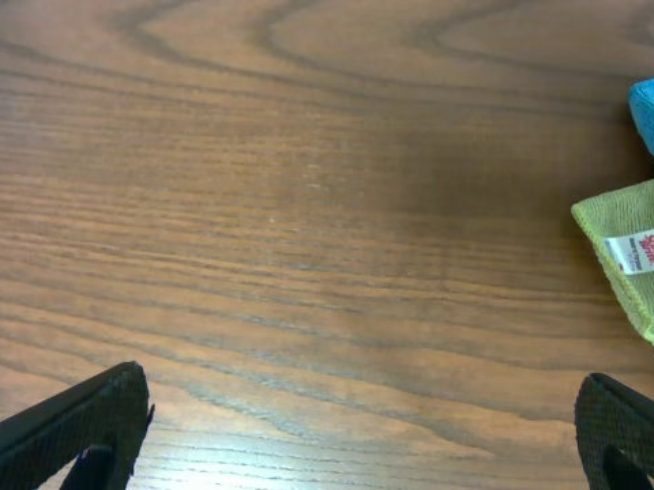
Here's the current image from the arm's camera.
Measured at the fingertips, my distance to the white tag is 8 in.
